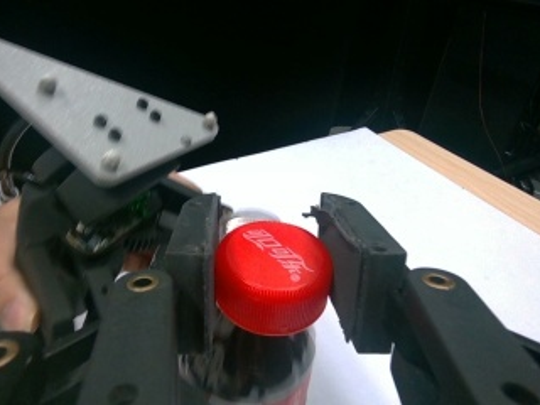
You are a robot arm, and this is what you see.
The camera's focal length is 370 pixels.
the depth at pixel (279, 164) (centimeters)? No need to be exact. Close to 54 centimeters.
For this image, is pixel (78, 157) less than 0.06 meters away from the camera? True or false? False
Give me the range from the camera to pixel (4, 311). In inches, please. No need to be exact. About 5 inches from the camera.
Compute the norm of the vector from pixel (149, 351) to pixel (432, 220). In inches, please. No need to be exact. Approximately 18 inches.
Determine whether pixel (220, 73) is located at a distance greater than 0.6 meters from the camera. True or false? True
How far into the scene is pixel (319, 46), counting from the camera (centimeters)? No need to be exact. Depth: 132 centimeters.
